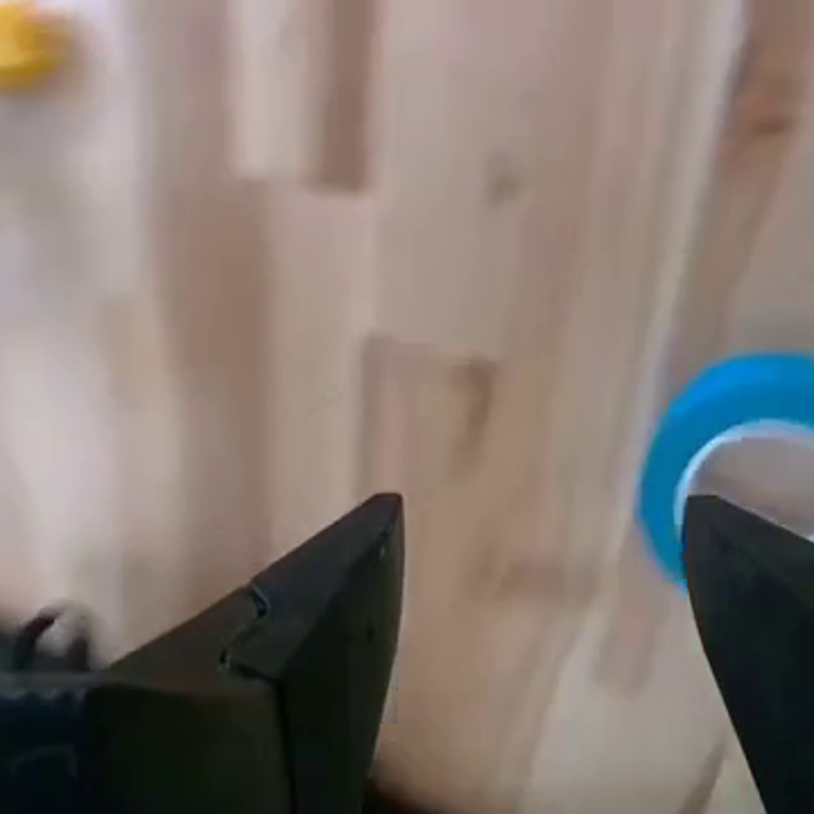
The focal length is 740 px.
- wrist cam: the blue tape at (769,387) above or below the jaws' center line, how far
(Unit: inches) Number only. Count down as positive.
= -0.2
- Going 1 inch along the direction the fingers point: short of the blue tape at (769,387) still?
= yep
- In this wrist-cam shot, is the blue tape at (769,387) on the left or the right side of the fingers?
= right
